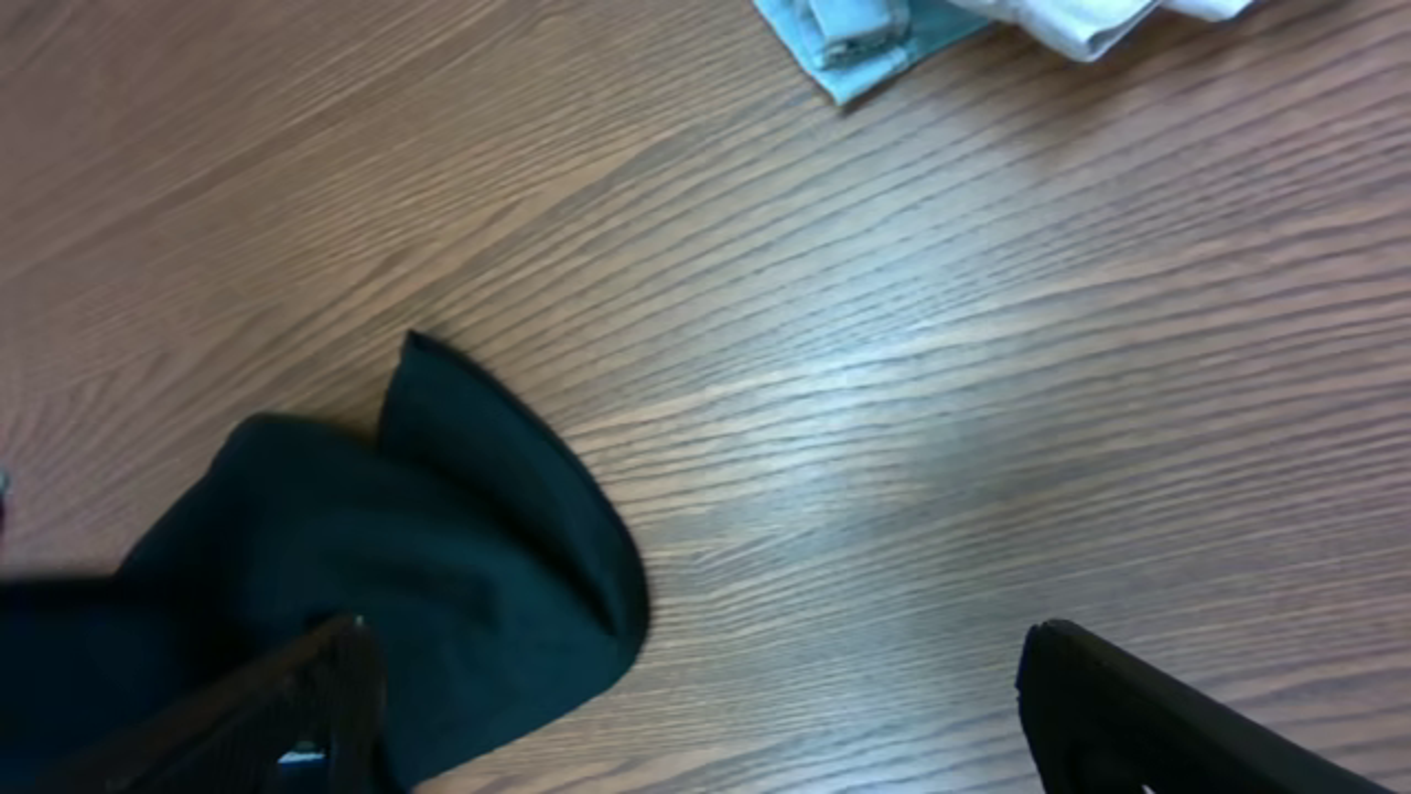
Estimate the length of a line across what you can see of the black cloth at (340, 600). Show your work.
Physical size ≈ 26.5 cm
Edge pixels: (69, 744), (586, 472)
Size in pixels = √((586 − 69)² + (744 − 472)²) = 584 px
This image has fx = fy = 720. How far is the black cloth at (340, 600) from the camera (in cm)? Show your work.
Distance = focal length × physical size / size in pixels = 720 × 26.5 / 584 = 32.7 cm
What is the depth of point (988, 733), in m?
0.30
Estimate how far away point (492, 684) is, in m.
0.37
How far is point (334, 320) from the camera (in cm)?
40.1
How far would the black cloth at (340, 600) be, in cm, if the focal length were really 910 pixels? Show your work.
Distance = focal length × physical size / size in pixels = 910 × 26.5 / 584 = 41.3 cm
